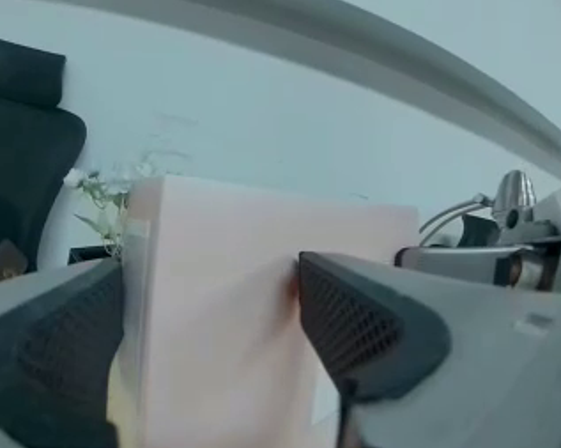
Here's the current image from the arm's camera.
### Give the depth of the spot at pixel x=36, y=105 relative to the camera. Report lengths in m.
0.473 m

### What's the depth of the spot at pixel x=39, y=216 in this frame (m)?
0.535 m

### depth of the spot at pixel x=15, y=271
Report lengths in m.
0.479 m

